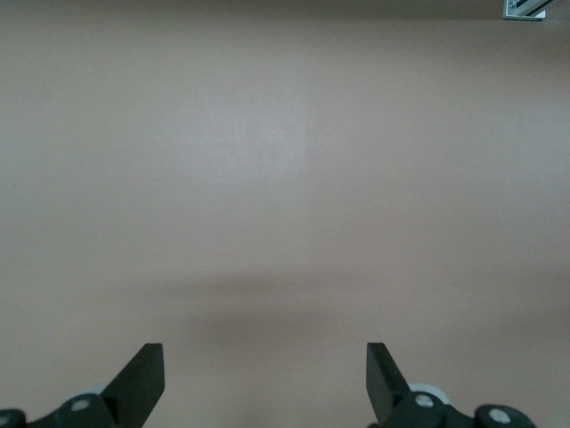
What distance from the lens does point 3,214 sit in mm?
583

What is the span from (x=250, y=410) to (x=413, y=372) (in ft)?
1.06

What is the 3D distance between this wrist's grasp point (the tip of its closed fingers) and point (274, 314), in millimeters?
491

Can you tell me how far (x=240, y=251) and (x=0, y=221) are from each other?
0.41m

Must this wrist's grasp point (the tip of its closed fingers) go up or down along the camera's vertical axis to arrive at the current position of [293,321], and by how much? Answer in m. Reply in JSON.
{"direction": "down", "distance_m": 0.131}

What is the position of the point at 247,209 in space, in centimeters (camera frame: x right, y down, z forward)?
(-7.3, -1.6, 62.3)

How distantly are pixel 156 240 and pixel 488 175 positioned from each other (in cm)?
63.6

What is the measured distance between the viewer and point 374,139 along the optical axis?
0.64m

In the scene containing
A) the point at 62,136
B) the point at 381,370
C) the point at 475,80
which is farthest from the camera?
the point at 475,80

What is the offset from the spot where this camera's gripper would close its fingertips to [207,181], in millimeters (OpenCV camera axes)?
(-131, -127, 448)

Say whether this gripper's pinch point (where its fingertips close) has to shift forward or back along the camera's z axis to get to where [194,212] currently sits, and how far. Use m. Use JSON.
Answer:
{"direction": "forward", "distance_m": 0.450}

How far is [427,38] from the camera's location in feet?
2.08

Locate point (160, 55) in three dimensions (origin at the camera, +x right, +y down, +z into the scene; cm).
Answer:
(-21.9, -27.9, 59.0)

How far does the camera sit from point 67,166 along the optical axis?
588 millimetres

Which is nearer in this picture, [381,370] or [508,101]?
[381,370]

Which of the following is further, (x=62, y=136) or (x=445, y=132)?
(x=445, y=132)

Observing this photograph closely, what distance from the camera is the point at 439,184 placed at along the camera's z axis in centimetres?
65.5

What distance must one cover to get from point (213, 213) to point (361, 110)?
1.076ft

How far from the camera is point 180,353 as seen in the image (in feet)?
2.06

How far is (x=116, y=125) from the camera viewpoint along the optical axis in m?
0.59

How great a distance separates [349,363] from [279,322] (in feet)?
0.53

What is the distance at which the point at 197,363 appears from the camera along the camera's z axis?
632 millimetres

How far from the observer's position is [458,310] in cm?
67.6

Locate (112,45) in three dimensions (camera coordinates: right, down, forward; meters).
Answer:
(-0.298, -0.294, 0.582)

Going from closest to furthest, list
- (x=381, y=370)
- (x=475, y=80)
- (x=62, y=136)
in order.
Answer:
(x=381, y=370) → (x=62, y=136) → (x=475, y=80)

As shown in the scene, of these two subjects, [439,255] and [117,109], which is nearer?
[117,109]

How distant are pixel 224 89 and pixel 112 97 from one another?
0.628 ft
